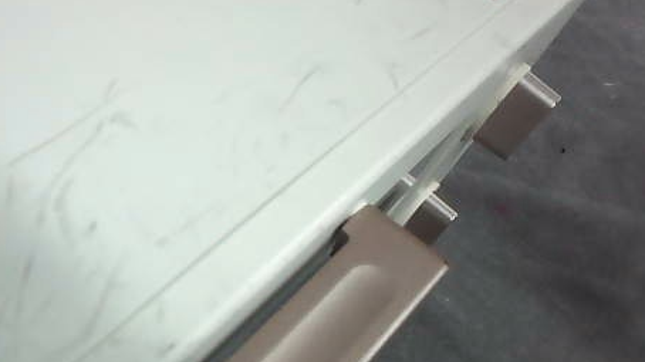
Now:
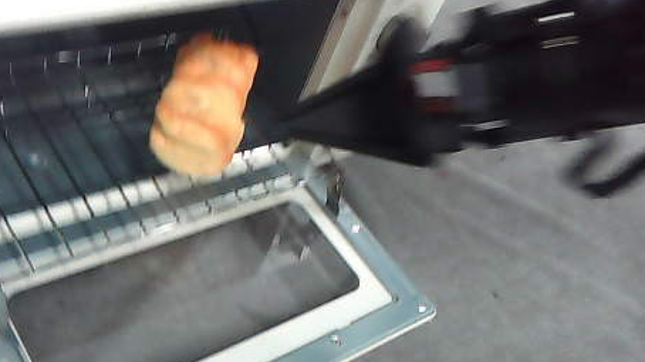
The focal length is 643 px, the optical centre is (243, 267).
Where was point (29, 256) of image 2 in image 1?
out of view
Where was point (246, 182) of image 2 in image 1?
out of view
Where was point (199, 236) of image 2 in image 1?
out of view
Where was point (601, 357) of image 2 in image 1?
out of view
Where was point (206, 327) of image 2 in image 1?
out of view
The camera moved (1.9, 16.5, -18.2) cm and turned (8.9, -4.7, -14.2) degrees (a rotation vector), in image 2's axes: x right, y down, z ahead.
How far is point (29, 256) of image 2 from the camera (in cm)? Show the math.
In image 1: out of view, so can't triangulate
Depth ≈ 38.3 cm
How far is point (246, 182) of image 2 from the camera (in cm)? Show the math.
In image 1: out of view, so can't triangulate
Depth ≈ 47.6 cm
